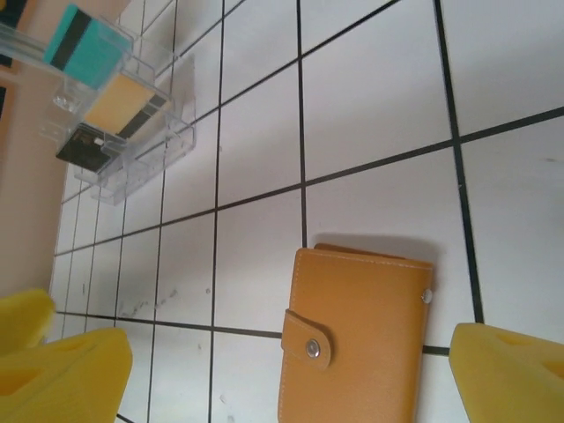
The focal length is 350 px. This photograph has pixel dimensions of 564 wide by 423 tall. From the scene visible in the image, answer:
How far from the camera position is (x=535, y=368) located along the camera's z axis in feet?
0.213

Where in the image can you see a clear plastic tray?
[150,156]

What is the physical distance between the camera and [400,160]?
0.627 feet

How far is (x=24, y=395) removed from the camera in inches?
2.37

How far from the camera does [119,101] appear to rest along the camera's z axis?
0.340m

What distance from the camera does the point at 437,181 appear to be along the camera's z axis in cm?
17.6

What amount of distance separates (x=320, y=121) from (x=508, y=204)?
127 millimetres

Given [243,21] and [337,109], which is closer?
[337,109]

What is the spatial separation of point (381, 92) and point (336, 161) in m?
0.049

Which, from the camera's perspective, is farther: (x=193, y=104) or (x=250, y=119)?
(x=193, y=104)

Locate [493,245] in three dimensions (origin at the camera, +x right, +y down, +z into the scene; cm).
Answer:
(9.4, 1.3, 15.4)

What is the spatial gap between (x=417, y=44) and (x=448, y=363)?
0.553 ft

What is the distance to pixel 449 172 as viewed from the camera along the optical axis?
17.2cm

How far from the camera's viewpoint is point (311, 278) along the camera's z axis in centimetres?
19.7

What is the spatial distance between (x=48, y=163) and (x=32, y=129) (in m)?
0.074

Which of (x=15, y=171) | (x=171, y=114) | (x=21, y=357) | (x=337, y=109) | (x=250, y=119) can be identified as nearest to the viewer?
(x=21, y=357)

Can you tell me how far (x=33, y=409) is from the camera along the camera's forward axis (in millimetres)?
60

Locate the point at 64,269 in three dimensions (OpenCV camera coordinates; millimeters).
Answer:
(-371, 92, 590)

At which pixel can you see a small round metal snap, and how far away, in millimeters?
(311, 350), 186 millimeters
